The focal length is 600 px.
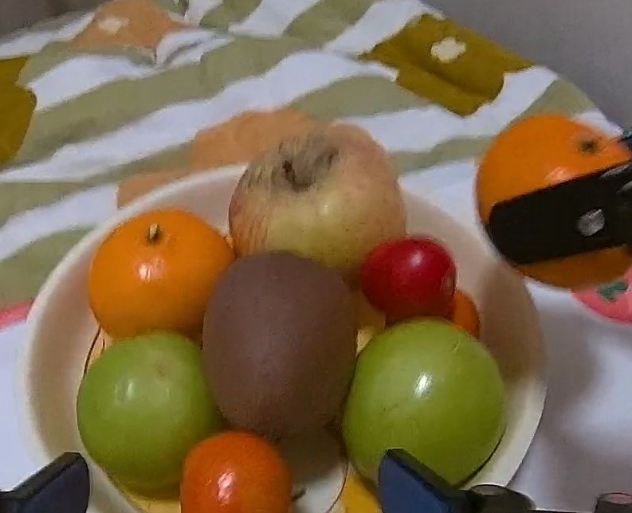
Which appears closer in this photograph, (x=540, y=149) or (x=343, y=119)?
(x=540, y=149)

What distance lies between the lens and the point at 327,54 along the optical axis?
2.452ft

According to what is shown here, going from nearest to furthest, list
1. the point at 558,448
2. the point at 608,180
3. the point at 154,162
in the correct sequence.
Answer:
the point at 608,180, the point at 558,448, the point at 154,162

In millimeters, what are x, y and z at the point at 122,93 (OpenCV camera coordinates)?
(-234, -208, 695)

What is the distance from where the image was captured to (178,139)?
2.203 feet

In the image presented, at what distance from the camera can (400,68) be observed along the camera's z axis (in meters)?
0.799

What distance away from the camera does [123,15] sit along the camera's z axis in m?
0.947

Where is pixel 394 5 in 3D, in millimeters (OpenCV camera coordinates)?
(135, -404, 891)

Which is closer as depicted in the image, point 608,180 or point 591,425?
point 608,180

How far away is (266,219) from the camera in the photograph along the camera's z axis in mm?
219

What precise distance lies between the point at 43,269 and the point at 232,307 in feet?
1.416

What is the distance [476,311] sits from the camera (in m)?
0.242

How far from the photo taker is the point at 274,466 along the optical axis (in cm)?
15.5

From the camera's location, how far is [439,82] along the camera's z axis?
0.768m

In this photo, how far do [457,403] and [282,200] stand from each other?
0.318 ft

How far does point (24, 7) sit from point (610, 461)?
4.061 ft

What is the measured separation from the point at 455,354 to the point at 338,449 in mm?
59

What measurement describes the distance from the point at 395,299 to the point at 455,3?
1.157 m

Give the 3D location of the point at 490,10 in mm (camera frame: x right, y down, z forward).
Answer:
(359, -495, 1085)

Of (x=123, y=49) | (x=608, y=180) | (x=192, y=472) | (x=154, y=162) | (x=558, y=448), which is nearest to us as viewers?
(x=608, y=180)

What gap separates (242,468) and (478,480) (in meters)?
0.076

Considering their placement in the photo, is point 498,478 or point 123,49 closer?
point 498,478

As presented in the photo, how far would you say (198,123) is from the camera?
685 millimetres
